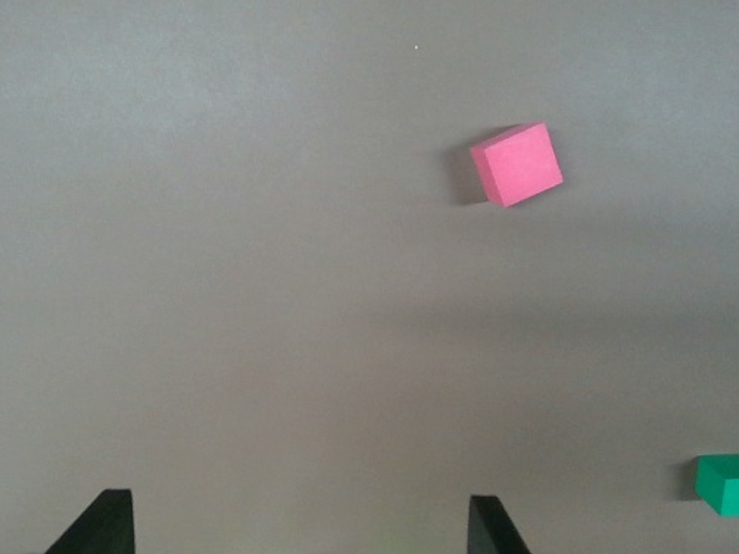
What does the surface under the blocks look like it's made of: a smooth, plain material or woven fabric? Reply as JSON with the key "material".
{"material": "smooth, plain material"}

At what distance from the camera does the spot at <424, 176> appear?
~0.602 m

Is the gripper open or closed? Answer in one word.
Open

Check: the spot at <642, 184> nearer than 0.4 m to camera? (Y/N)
N

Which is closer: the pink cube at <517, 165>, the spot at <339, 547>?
the pink cube at <517, 165>

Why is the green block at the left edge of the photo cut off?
It's at the right edge, not the left.

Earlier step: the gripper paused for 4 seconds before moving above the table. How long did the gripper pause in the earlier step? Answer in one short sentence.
The gripper paused for 4 seconds.

